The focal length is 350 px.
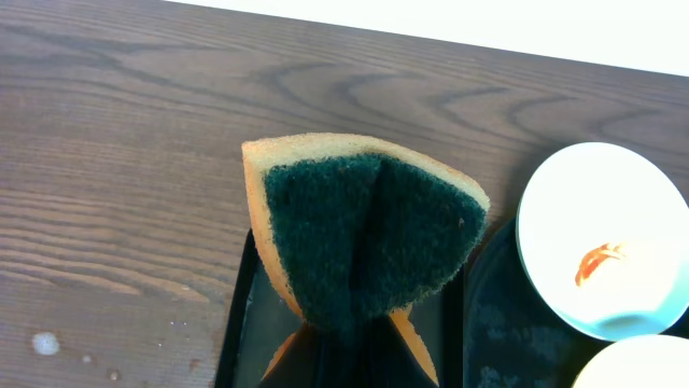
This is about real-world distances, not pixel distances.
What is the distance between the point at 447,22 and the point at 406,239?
42.9 centimetres

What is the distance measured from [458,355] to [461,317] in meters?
0.03

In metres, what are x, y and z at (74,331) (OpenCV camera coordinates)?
(-0.227, 0.114, 0.287)

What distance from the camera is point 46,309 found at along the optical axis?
11.47 inches

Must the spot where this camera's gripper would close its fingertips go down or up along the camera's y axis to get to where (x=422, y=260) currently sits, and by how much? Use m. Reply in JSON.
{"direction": "up", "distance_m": 0.020}

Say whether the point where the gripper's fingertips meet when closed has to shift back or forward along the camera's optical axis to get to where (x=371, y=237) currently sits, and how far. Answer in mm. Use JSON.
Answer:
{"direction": "back", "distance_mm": 22}

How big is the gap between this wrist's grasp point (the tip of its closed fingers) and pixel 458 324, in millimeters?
231

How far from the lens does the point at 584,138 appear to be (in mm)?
411

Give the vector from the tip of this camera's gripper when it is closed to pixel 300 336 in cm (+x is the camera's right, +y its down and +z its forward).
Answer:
(-0.9, -0.2, -1.7)

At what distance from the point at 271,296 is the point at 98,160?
223 millimetres

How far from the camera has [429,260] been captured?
0.241ft

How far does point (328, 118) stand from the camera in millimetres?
388

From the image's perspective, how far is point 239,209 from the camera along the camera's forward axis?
13.36 inches

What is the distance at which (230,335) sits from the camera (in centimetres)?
28.2

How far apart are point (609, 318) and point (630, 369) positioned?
4.3 centimetres

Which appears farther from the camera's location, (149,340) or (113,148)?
(113,148)

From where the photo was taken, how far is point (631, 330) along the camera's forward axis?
0.33 m

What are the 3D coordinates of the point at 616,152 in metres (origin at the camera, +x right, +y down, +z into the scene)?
(0.302, -0.047, 0.388)

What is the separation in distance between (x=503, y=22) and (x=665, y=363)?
1.265 ft

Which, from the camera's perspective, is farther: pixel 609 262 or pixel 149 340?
pixel 609 262

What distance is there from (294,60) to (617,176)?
392mm

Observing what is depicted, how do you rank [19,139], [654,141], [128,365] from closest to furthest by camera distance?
[128,365] < [19,139] < [654,141]

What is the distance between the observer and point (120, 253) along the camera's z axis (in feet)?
1.03

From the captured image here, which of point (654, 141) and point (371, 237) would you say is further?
point (654, 141)

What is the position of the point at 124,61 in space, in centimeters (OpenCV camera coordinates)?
(-25.3, -15.0, 39.2)

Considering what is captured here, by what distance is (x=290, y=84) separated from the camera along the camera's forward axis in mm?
400

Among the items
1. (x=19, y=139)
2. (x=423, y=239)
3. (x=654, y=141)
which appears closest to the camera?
(x=423, y=239)
